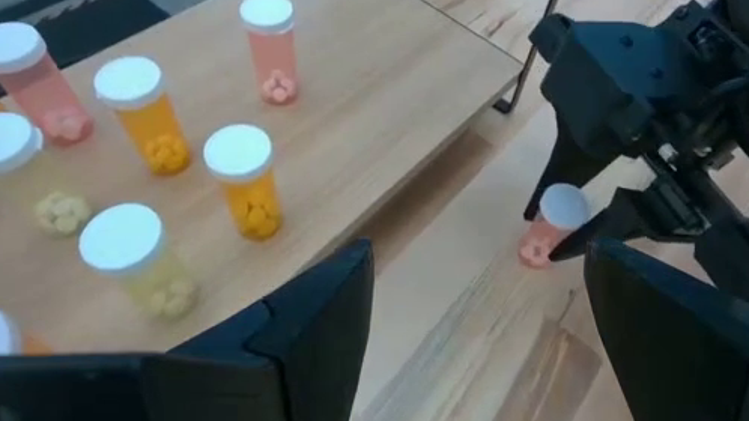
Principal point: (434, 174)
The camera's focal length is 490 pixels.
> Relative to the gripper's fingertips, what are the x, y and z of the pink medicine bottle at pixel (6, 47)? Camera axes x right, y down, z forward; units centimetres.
(-20.1, -7.6, 10.5)
